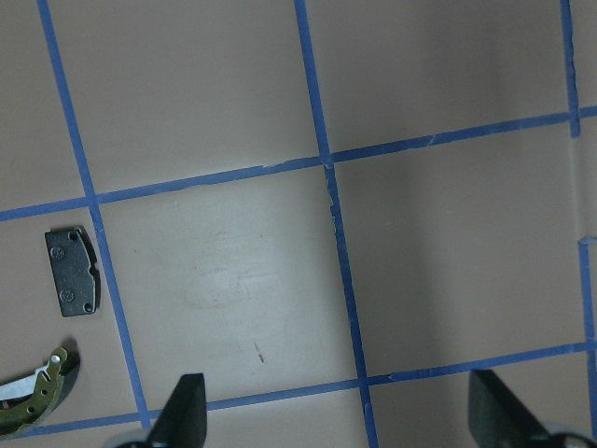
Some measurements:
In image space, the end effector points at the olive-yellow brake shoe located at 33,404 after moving down.
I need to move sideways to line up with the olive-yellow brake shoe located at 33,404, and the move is 29.6 cm to the left.
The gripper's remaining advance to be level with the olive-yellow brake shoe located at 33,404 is 27.3 cm.
